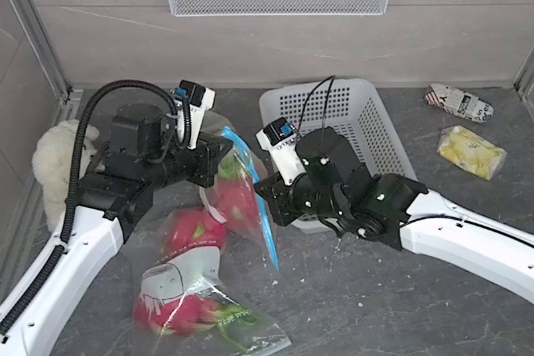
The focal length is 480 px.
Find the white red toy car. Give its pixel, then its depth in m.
(459, 103), 1.151 m
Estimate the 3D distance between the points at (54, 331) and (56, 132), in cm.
48.1
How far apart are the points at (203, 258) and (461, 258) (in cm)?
43.7
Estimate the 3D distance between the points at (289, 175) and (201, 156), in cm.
12.9
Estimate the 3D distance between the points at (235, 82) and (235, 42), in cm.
11.3
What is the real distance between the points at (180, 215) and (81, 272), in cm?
40.4
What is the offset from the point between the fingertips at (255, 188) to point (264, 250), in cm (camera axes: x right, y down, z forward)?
1.4, 10.2, 0.6
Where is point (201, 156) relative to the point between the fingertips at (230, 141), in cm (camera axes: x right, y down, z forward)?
-3.4, 1.9, -9.9
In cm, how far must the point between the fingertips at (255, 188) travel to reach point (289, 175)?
11.5
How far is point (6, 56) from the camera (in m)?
1.050
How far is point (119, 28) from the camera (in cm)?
113.0
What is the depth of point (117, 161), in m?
0.599
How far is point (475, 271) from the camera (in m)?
0.518
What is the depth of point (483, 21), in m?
1.115
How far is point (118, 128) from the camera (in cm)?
58.4
